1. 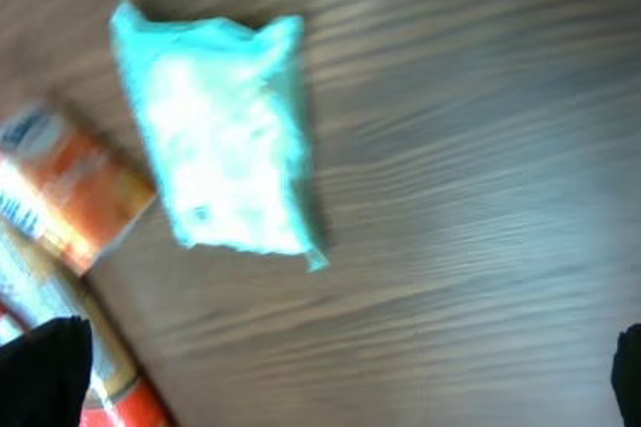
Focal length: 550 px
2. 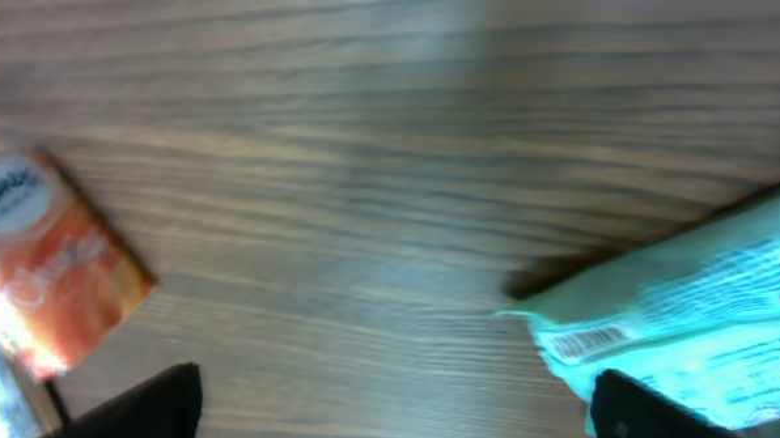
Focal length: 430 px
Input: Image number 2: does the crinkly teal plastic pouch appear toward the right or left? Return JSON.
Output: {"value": "right"}
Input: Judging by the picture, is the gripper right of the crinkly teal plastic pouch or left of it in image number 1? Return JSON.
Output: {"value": "right"}
